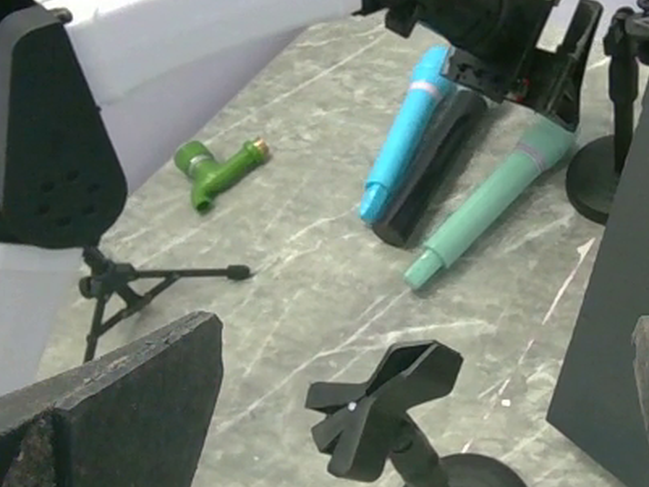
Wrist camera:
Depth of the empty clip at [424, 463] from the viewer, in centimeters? 37.5 centimeters.
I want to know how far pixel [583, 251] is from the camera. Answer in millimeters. Somewhere near 599 millimeters.
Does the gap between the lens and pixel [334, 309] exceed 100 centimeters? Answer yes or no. No.
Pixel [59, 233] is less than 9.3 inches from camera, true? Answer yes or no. No.
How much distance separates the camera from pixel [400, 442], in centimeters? Close to 35.6 centimeters.
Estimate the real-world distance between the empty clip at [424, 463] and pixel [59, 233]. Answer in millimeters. They're about 236 millimeters apart.
